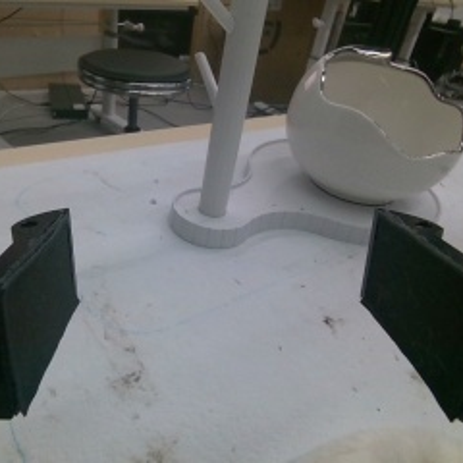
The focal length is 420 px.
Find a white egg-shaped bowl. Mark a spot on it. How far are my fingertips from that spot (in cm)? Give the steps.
Where the fingertips would meet: pixel (219, 259), depth ≈ 11.4 cm
White egg-shaped bowl: pixel (375, 130), depth ≈ 28.1 cm
Ahead = object depth − fingertip depth = 28.1 − 11.4 = 16.7 cm
Right of the fingertips ≈ 12.0 cm
Down from the fingertips ≈ -7.6 cm
Total distance = √(ahead² + right² + down²) = √(16.7² + 12.0² + (-7.6)²) = 21.9 cm
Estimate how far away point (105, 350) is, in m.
0.208
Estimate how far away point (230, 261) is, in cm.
28.0
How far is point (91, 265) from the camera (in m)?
0.260
